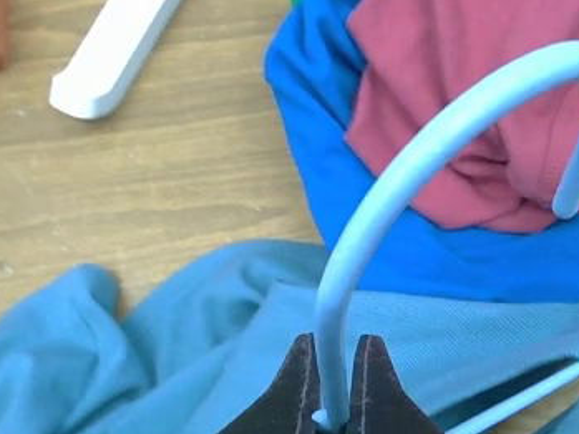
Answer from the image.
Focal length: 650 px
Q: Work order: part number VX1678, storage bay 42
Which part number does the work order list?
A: VX1678
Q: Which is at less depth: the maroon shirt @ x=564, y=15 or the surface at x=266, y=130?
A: the maroon shirt @ x=564, y=15
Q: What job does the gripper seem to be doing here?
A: It seems to be handling a hanger among some clothes.
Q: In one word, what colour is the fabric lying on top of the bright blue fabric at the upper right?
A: Red
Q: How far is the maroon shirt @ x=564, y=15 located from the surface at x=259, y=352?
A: 20.6 centimeters
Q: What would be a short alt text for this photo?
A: A gripper at a light-blue curved hanger above blue, teal and red fabric on a wooden surface.
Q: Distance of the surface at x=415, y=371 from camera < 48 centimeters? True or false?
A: true
